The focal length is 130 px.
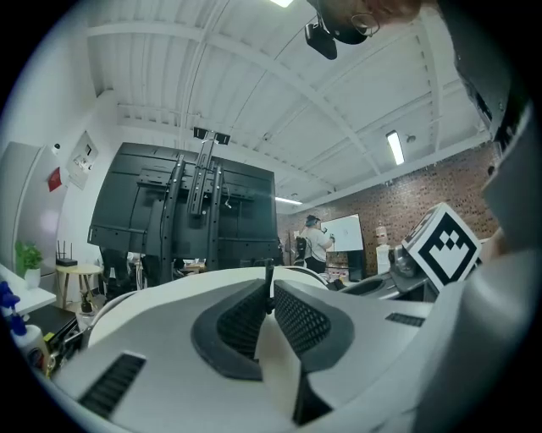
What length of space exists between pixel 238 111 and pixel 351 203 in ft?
12.673

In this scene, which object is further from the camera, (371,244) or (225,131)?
(371,244)

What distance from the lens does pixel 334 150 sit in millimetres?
2426

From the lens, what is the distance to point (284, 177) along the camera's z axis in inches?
140.86

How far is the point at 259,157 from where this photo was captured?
2.565 m

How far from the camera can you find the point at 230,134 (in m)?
2.014

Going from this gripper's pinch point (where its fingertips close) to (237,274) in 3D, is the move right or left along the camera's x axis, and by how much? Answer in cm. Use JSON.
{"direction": "left", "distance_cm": 7.1}

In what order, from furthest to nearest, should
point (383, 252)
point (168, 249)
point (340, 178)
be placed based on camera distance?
1. point (340, 178)
2. point (383, 252)
3. point (168, 249)

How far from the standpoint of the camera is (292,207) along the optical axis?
542.6cm

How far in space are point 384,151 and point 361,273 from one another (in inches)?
123.89

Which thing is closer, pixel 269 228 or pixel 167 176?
pixel 167 176

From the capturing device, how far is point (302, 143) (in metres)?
2.314

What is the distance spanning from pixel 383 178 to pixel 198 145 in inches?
185.33

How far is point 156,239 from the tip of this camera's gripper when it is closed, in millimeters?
709

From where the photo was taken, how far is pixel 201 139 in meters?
0.759

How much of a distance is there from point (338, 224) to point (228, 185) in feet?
11.092

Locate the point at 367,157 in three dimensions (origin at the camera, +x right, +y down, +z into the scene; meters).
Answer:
(2.187, -1.298, 2.342)

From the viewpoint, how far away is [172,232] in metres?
0.493

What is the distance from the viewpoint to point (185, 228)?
1.975 ft

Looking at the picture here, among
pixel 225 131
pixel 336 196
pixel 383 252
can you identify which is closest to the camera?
pixel 225 131

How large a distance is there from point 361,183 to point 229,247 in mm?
4216

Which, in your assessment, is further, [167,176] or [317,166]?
[317,166]

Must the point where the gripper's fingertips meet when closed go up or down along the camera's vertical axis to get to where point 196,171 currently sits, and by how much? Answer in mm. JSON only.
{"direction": "up", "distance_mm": 301}

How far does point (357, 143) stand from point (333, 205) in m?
2.469

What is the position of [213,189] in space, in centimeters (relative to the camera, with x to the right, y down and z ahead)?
(-30.5, -13.8, 63.8)

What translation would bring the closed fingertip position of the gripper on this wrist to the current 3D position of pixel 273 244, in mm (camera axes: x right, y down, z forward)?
(11, 154, 754)

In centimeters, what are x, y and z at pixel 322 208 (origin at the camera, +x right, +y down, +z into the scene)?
(187.9, -23.6, 451.4)
